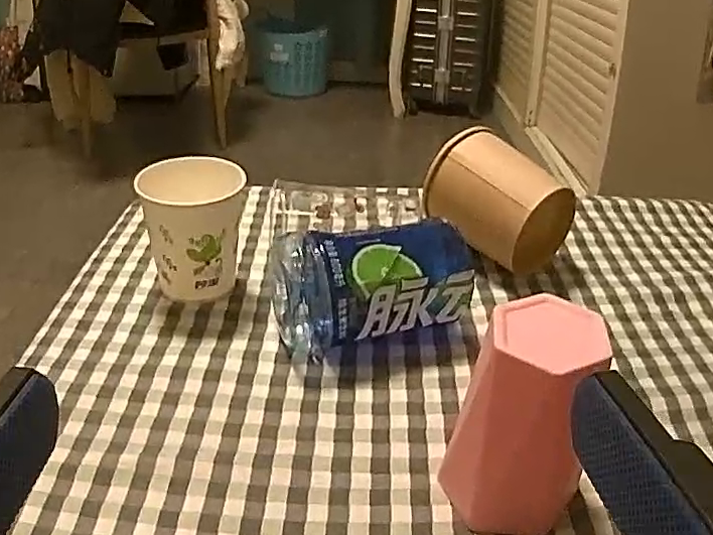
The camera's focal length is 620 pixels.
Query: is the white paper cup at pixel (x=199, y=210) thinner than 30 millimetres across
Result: no
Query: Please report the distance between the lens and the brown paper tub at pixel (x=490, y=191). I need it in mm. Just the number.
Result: 409
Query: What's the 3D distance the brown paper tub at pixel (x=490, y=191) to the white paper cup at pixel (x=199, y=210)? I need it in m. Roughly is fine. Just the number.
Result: 0.19
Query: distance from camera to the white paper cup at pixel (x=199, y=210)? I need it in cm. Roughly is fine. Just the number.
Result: 36
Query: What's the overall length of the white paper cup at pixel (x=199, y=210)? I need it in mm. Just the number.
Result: 97
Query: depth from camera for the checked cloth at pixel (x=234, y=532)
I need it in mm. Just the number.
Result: 239
